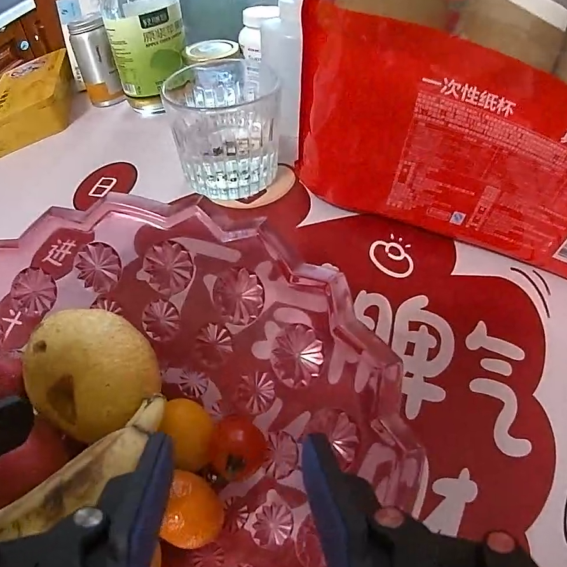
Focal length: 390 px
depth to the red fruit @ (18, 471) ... 14.3 centimeters.
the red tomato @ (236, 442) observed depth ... 16.8 centimeters.
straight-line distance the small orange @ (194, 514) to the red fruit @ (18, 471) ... 8.1 centimeters.
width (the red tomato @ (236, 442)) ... 2.7 centimeters.
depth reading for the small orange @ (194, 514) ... 15.7 centimeters.
